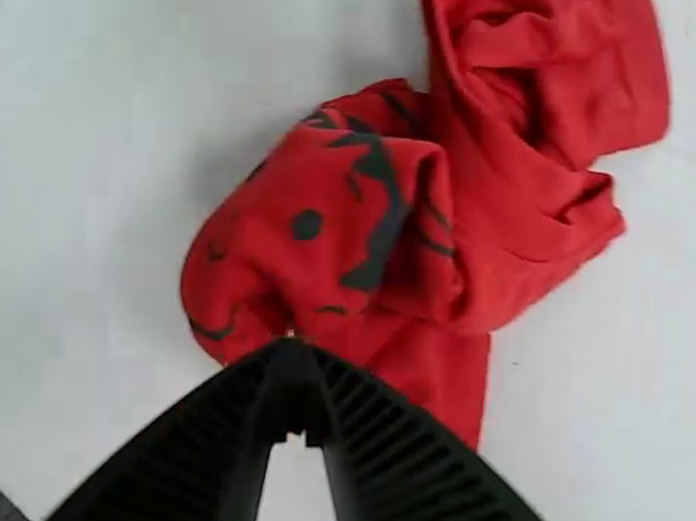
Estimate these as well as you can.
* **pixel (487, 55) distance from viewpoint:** 8.7 inches
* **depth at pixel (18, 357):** 11.8 inches
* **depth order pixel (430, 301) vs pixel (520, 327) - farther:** pixel (520, 327)
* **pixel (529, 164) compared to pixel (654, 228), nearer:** pixel (529, 164)
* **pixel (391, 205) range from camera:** 7.2 inches
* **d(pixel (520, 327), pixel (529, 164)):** 3.1 inches
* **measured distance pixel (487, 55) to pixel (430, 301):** 3.5 inches
